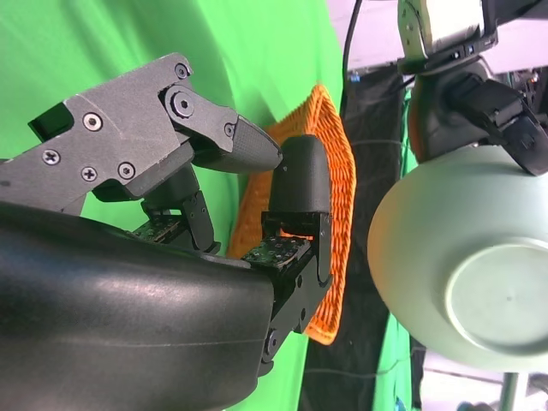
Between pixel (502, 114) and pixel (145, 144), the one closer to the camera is pixel (145, 144).
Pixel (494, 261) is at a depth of 0.233 metres.
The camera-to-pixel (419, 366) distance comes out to 1.162 metres.
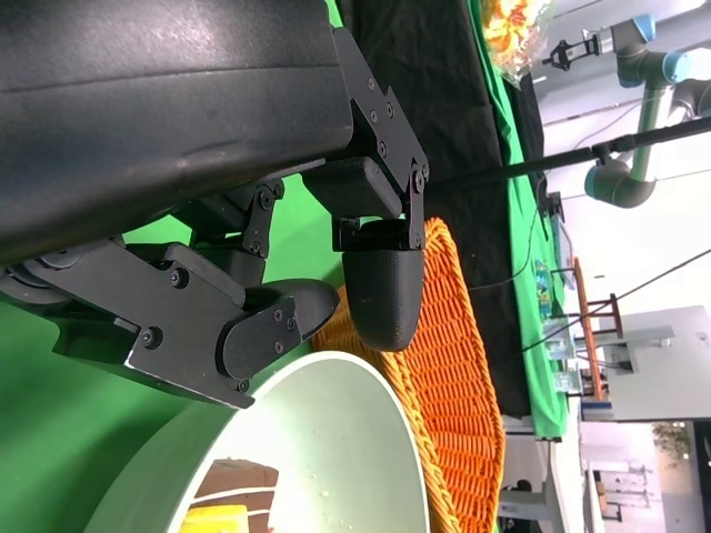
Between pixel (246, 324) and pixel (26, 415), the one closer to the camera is pixel (246, 324).
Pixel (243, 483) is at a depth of 0.241 metres.
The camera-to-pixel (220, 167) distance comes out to 0.067 metres.
